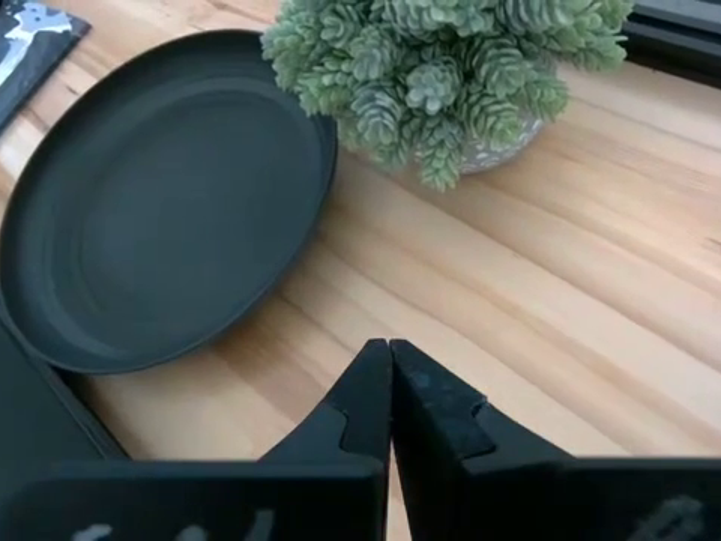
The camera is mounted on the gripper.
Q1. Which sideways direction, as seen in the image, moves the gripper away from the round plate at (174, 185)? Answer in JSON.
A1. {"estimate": "right"}

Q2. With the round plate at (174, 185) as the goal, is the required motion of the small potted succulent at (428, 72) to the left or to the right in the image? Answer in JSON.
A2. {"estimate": "left"}

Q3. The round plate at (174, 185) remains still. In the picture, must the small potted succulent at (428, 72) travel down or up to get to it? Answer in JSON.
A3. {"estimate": "down"}

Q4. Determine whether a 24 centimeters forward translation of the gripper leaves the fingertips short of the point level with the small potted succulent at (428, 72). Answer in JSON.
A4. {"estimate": false}

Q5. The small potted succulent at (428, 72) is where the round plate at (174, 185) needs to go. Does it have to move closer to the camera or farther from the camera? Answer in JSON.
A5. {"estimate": "closer"}

